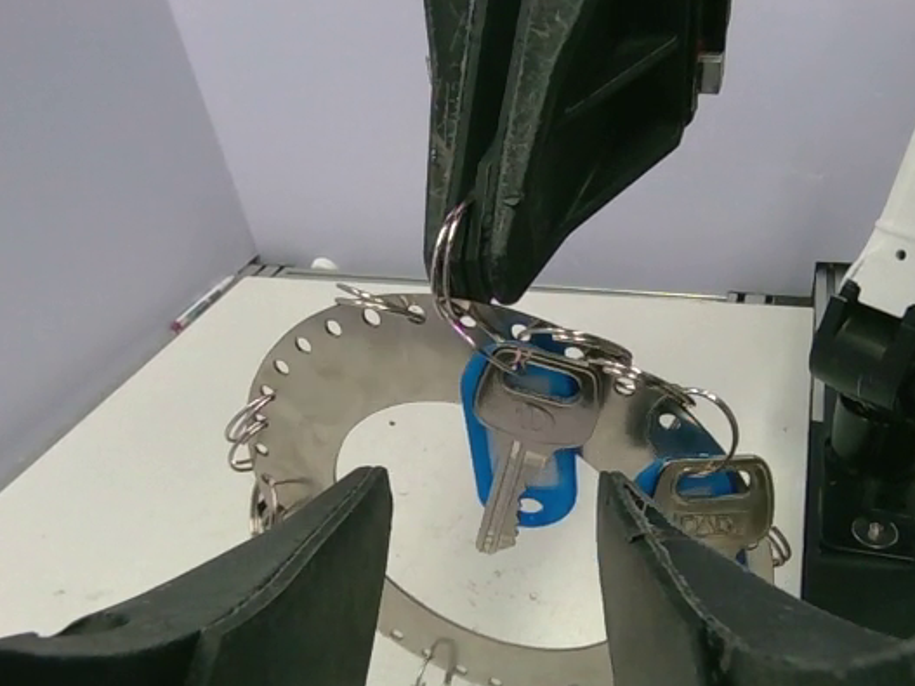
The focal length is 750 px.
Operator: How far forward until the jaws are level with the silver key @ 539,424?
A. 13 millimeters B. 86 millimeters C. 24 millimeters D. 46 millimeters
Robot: A. 13 millimeters
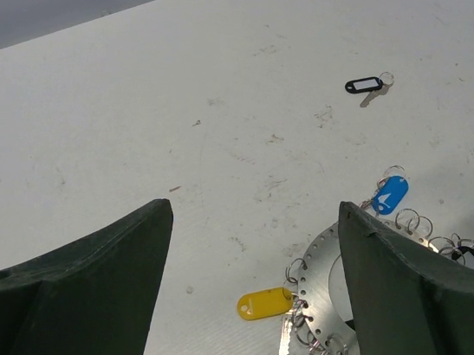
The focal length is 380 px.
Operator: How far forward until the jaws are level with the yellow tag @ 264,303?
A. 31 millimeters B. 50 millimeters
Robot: A. 31 millimeters
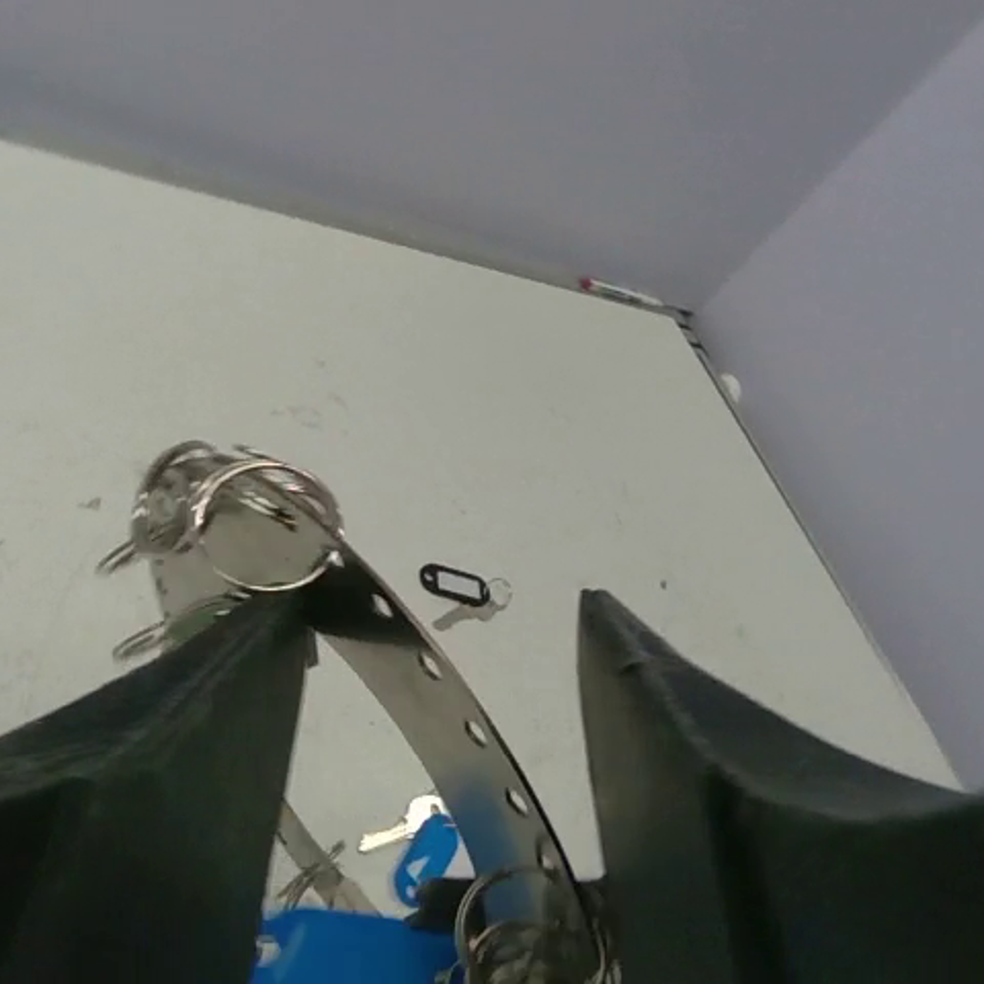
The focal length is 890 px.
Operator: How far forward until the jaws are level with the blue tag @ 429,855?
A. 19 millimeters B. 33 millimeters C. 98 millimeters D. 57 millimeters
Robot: D. 57 millimeters
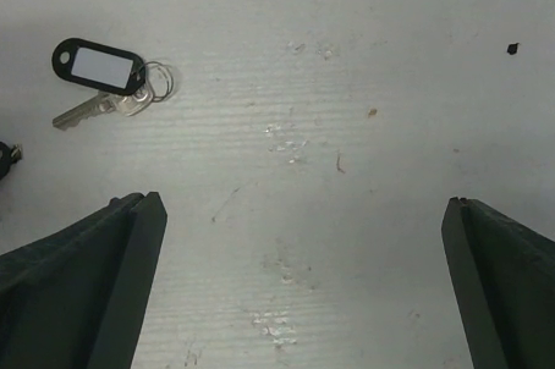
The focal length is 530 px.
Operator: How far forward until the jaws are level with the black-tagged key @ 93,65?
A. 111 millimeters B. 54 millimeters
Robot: A. 111 millimeters
